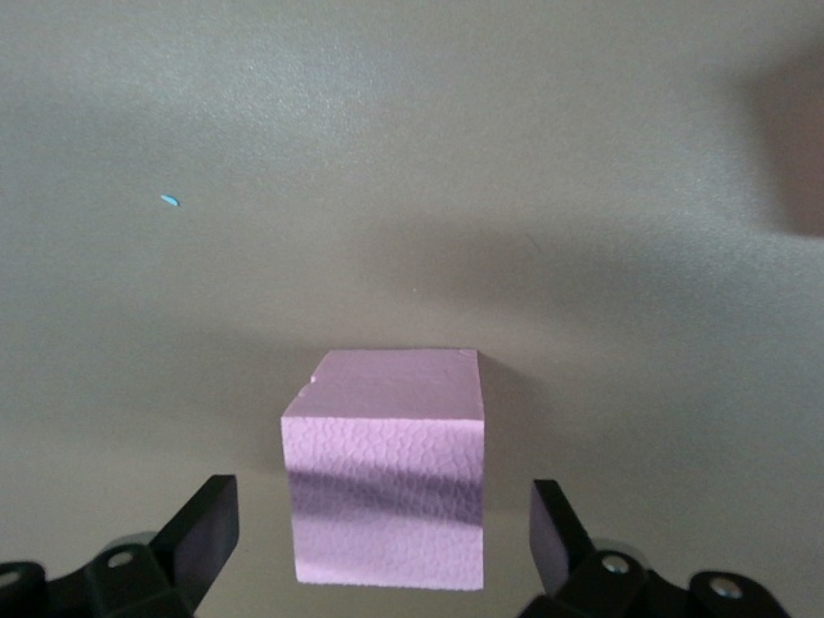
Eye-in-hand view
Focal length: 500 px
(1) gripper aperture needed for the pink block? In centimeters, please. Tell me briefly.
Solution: Roughly 5.8 cm.
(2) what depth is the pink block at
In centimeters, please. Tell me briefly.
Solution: 14.5 cm from the camera.
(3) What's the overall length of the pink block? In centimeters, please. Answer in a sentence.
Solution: It's 8.2 cm long.
